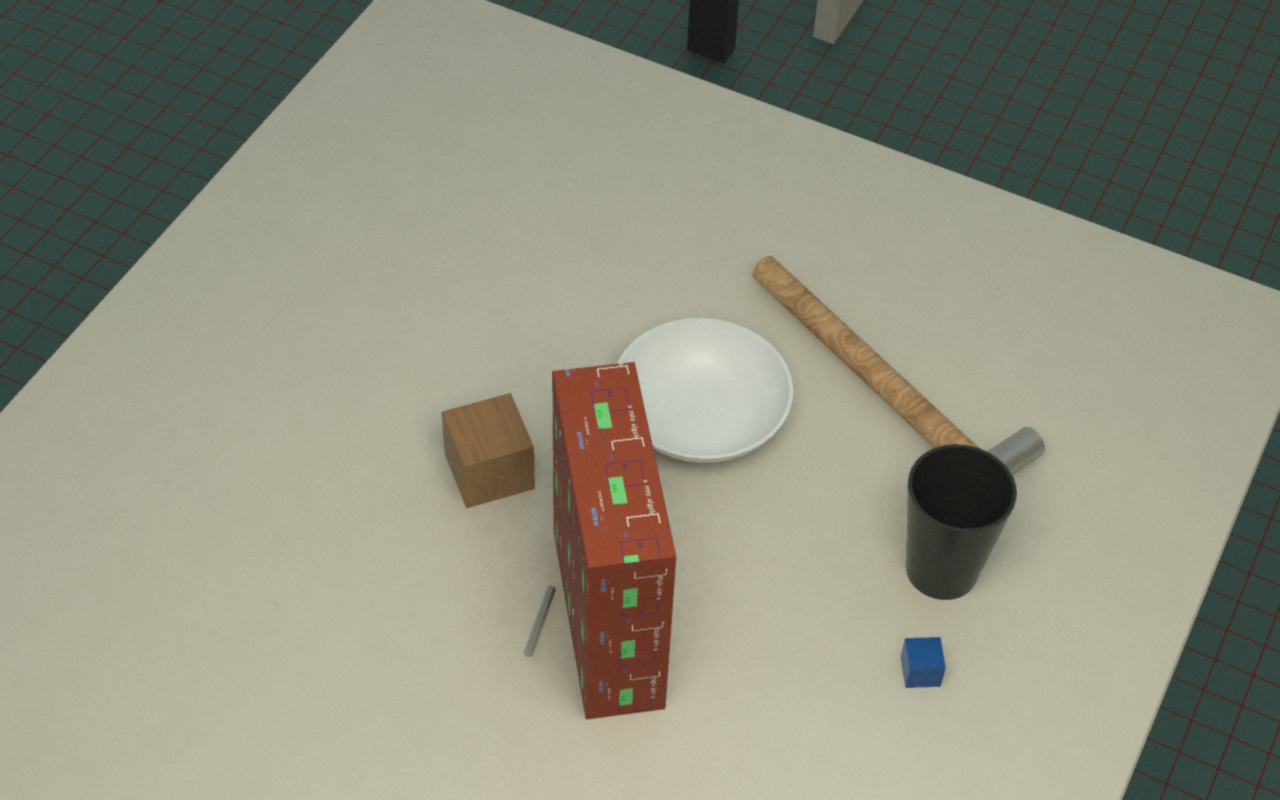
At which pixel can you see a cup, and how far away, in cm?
(958, 502), 161.9 cm

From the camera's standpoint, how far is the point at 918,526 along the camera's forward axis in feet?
5.106

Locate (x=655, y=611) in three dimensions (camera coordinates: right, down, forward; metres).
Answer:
(0.011, 0.146, 1.446)

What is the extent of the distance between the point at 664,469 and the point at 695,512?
0.160ft

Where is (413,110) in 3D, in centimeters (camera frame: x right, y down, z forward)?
(-21.0, -26.8, 194.4)

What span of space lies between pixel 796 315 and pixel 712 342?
3.26 inches

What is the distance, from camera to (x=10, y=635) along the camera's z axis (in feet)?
5.179

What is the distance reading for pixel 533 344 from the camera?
177.1 cm

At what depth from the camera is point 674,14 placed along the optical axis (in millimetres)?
3274

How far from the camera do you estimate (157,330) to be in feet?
5.805

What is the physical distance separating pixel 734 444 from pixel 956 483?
0.636ft

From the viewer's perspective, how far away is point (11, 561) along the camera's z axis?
5.315 feet

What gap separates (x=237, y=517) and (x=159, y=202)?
1.440 metres

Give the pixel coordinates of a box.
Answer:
[612,539]

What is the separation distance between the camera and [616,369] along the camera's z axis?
149.6 centimetres

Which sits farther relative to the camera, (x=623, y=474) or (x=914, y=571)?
(x=914, y=571)

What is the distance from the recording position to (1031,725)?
5.098ft

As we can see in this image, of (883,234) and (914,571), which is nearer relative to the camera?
(914,571)

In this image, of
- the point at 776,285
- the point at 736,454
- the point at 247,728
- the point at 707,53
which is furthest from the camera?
the point at 707,53
